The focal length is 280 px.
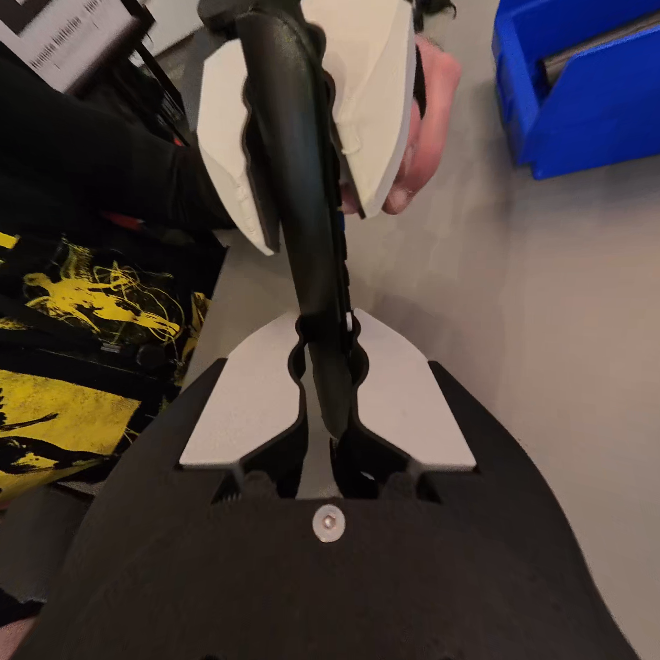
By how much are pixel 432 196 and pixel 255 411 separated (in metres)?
0.307

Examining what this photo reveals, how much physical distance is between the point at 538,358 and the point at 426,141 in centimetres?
17.1

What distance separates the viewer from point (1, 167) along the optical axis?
24.5cm

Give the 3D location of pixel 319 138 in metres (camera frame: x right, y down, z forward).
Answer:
(-0.003, -0.050, 0.072)

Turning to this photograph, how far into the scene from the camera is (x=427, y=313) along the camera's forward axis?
24.7 cm

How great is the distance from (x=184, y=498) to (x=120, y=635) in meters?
0.020

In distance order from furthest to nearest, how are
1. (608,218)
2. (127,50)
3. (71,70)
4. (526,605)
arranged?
(127,50), (71,70), (608,218), (526,605)

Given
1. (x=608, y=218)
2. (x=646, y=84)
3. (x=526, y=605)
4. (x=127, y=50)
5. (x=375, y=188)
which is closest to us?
(x=526, y=605)

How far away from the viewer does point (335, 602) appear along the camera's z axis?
0.134 feet

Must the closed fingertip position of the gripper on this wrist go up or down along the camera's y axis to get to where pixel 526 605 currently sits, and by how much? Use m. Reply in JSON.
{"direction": "down", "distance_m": 0.049}

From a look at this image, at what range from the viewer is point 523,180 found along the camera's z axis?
26.5 centimetres

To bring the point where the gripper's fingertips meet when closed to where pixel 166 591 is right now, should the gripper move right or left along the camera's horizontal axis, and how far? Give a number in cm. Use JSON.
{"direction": "left", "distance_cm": 2.4}

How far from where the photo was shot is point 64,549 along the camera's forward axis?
11.18 inches

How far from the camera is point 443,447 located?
0.067 meters

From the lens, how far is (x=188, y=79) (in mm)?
112

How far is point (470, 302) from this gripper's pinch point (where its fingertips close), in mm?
153

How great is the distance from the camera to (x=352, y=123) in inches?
2.69

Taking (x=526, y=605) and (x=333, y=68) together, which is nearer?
(x=526, y=605)

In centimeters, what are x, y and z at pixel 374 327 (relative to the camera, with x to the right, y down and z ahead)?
(1.8, -0.1, 11.1)

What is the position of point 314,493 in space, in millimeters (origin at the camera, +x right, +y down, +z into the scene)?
(-12, 131, 221)

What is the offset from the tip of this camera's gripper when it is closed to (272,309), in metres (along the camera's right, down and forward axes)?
(-0.066, -0.015, 0.175)

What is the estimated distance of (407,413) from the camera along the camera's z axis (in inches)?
2.97

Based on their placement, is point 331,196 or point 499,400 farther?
point 499,400

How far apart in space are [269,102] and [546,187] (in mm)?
293

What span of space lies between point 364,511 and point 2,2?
2.593 feet

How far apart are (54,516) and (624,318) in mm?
562
